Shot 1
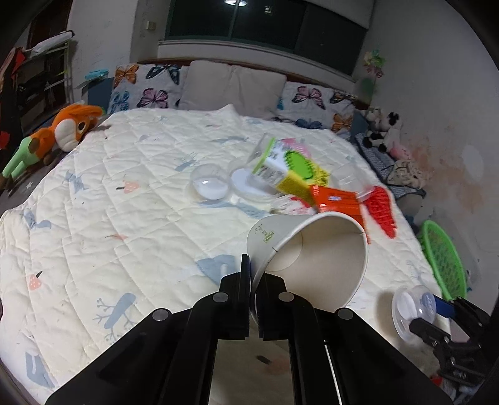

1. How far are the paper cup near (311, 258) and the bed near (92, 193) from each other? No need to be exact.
12 inches.
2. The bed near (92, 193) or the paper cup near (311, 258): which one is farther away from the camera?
The bed.
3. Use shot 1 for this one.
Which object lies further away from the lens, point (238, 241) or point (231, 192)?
Point (231, 192).
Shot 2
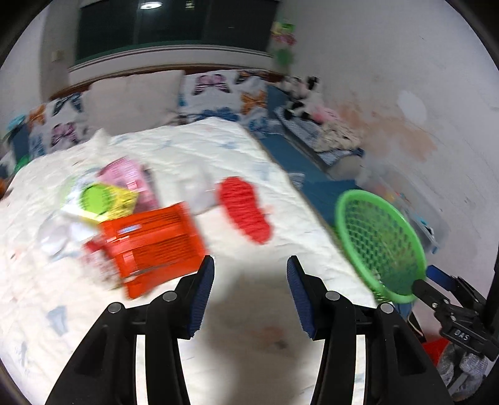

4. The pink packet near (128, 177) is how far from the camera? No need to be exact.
10 inches.
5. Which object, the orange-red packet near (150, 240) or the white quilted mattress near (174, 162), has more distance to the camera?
The white quilted mattress.
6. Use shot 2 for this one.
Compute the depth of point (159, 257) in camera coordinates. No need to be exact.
7 inches.
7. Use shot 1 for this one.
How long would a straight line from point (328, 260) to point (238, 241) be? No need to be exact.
5 inches.
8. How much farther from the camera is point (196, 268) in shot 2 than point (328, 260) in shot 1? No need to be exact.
3 inches.
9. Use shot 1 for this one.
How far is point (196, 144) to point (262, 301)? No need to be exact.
14 inches.
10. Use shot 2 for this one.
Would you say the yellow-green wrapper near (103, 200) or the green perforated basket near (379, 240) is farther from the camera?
The green perforated basket.
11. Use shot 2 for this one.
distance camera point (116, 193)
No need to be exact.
8 inches.
